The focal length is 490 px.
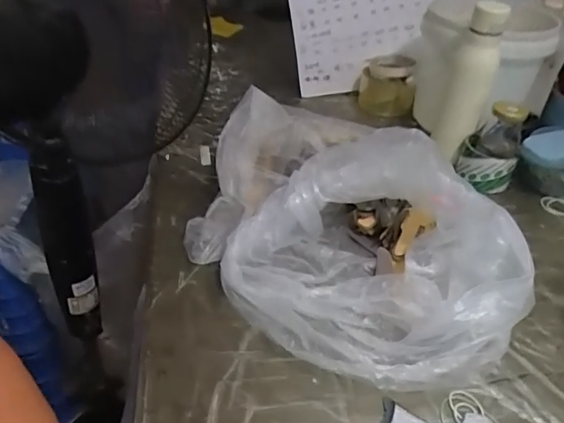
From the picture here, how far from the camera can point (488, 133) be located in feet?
2.492

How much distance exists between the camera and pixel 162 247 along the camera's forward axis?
58.4cm

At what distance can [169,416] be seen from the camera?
1.382 ft

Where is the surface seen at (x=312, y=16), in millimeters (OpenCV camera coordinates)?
(58, -365, 918)

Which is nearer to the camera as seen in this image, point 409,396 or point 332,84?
point 409,396

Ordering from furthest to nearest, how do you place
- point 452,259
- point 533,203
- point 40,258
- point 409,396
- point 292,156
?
point 40,258
point 533,203
point 292,156
point 452,259
point 409,396

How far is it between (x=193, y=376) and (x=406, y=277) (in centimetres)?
24.1

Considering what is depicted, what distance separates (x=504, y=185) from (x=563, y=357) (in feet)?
1.005

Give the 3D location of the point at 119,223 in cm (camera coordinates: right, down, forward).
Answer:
(-23.8, 1.8, 72.3)

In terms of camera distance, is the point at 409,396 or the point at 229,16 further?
the point at 229,16

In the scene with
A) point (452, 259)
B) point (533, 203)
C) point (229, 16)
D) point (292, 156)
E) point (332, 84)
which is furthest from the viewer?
point (229, 16)

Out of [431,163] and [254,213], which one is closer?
[431,163]

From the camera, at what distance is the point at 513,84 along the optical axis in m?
0.753

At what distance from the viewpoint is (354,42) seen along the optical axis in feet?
3.113

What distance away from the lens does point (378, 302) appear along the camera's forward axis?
511 millimetres

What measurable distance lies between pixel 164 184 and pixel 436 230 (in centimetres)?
37.7

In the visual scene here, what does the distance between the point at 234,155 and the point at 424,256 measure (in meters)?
0.258

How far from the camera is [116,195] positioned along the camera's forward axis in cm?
109.7

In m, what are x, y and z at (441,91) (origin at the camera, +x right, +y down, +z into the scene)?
(0.265, -0.199, 0.812)

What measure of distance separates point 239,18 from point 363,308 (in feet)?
3.064

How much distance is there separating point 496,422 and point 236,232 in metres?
0.313

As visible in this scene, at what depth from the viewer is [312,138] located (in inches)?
24.52

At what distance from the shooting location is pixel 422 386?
0.450m
